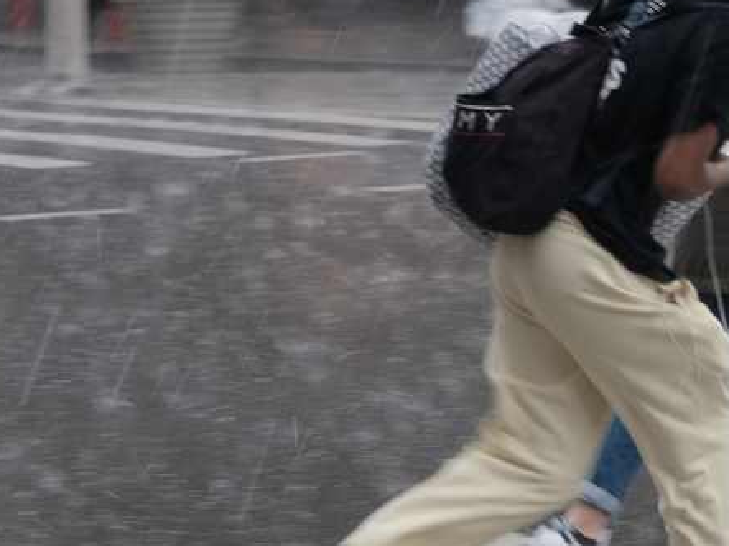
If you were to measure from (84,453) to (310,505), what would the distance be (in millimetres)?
953

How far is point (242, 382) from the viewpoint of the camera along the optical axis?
29.4 ft

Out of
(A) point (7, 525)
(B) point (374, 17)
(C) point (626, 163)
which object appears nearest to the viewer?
(C) point (626, 163)

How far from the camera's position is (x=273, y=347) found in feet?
31.5

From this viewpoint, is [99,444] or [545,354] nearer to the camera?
[545,354]

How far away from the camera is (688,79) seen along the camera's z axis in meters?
4.97

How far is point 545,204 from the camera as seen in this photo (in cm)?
503

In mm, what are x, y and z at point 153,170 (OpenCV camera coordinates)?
(-1131, -553, 15405)

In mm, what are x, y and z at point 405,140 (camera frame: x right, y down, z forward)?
(244, -783, 16867)

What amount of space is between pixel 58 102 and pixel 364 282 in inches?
370

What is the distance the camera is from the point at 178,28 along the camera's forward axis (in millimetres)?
22955

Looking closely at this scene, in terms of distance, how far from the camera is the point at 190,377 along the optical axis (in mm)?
9073

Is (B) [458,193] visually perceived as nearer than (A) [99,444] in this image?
Yes

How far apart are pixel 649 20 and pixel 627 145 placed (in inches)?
8.9

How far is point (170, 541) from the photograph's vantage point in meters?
6.80

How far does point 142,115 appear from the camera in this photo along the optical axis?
18823mm

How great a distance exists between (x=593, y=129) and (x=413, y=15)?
21991 mm

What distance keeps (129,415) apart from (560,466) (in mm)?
3283

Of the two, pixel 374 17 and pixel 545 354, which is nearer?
pixel 545 354

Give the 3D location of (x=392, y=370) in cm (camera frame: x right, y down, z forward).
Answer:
(9, 31, 913)

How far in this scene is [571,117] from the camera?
4997 mm

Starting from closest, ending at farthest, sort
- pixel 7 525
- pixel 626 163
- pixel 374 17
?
pixel 626 163
pixel 7 525
pixel 374 17

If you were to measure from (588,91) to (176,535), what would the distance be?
2275 millimetres
